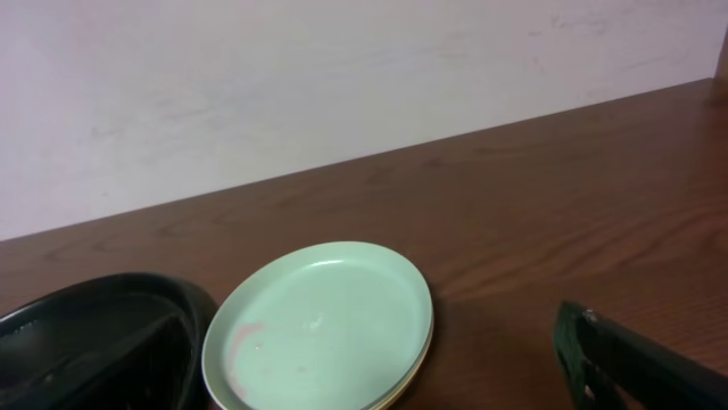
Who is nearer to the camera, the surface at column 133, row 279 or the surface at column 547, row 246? the surface at column 547, row 246
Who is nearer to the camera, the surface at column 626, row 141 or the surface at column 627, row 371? the surface at column 627, row 371
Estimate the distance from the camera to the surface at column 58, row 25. approximately 51.0 centimeters
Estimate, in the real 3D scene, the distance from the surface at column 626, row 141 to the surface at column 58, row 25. approximately 78.6 centimeters
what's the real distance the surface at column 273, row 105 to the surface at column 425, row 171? approximately 25.8 centimeters
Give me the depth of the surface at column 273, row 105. approximately 57.8 centimeters
